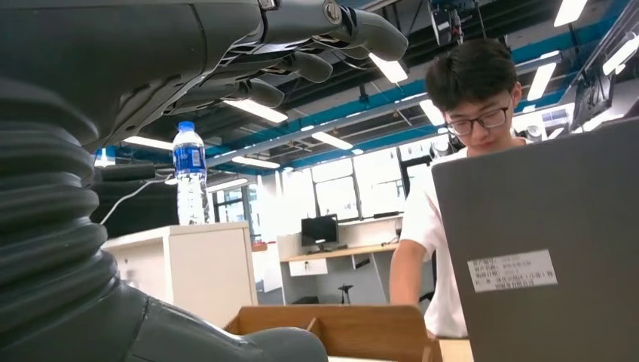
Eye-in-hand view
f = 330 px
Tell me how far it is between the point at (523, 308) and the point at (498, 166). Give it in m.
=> 0.125
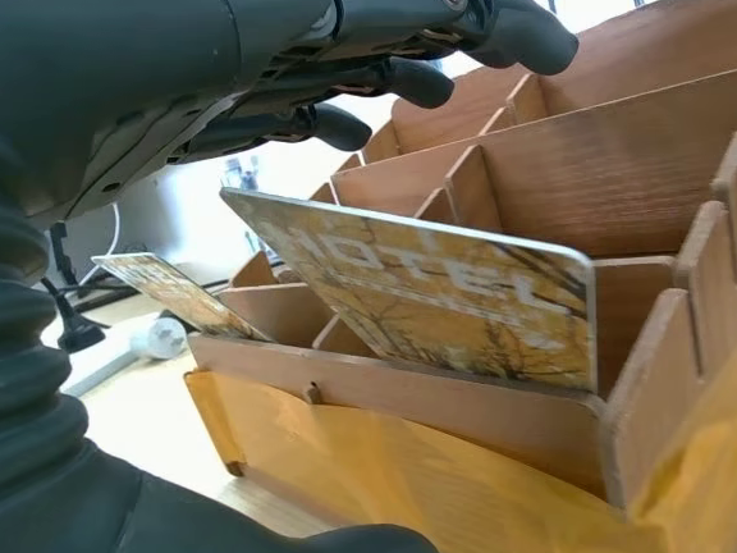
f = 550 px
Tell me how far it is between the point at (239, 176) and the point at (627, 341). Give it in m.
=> 0.937
